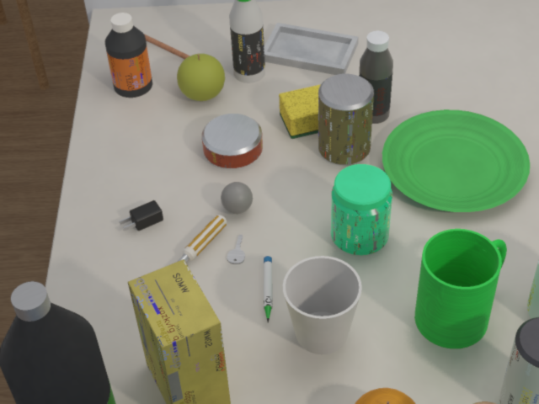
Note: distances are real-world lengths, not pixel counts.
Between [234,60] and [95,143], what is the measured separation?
245 mm

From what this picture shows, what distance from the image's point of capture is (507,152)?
4.353 ft

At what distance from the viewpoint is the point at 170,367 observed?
980 millimetres

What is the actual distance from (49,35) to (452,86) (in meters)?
1.910

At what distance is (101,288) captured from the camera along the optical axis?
120.5 cm

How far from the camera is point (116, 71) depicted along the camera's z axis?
142.1 cm

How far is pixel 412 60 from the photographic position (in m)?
1.489

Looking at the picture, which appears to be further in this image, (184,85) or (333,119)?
(184,85)

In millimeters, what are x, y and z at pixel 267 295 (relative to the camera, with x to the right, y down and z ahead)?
(-3, 114, 1175)

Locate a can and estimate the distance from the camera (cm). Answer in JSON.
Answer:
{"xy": [345, 119], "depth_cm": 126.9}

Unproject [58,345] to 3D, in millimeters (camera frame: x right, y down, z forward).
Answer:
(-182, 124, 827)

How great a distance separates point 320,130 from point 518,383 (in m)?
0.465

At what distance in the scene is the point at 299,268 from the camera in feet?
3.636

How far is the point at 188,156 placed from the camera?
136.0 centimetres

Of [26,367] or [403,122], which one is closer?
[26,367]

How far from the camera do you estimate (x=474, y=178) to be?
1306mm

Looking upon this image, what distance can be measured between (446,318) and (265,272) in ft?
0.785

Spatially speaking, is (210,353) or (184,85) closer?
(210,353)

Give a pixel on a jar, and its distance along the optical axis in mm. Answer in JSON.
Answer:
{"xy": [360, 209], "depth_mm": 1161}
